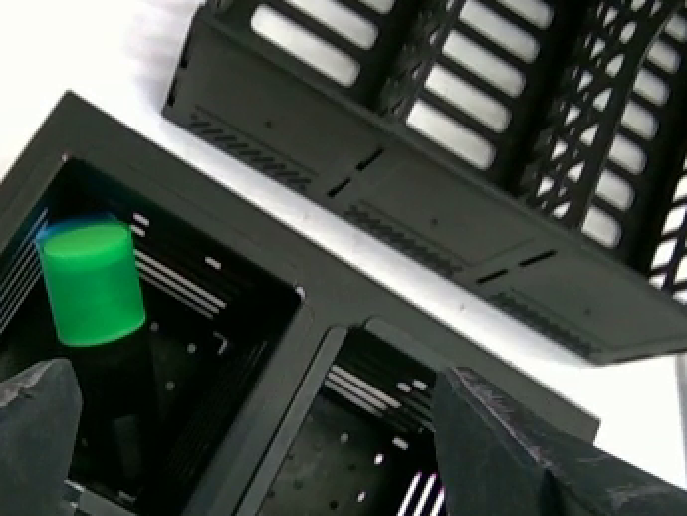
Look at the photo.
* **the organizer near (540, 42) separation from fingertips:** 0.35 m.
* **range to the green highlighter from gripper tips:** 0.09 m.
